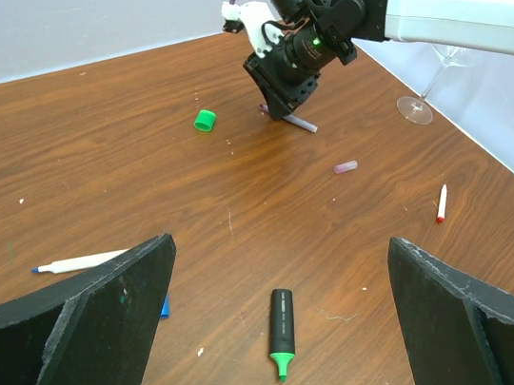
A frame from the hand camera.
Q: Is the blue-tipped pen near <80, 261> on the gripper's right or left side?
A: Left
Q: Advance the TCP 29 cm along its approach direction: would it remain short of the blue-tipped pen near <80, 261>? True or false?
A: False
